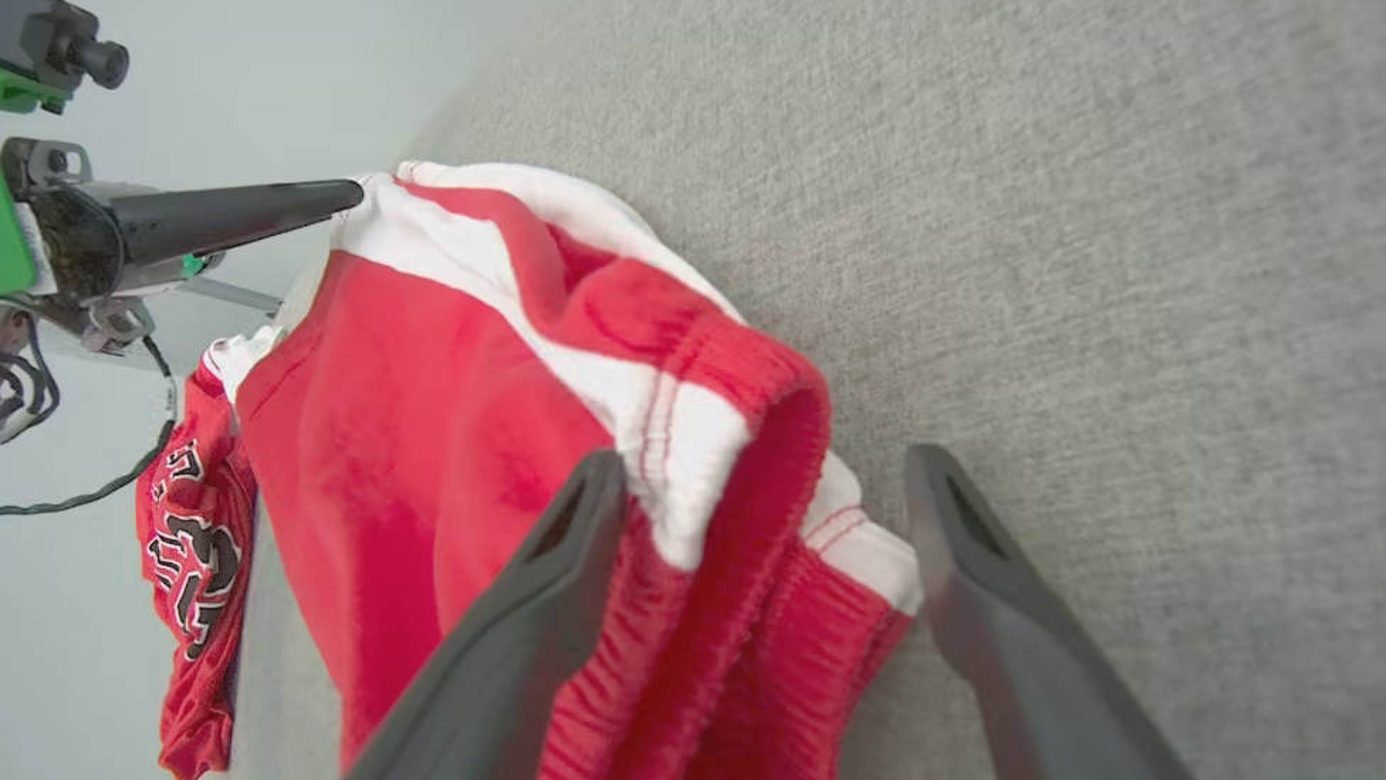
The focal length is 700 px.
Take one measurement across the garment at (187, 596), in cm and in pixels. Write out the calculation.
Physical size ≈ 29.2 cm
Opposite edges: (175, 777), (205, 359)
Apparent size = √((205 - 175)² + (777 - 359)²) = 419 px
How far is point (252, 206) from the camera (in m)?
0.27
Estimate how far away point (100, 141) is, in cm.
80.6
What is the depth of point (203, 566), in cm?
42.4
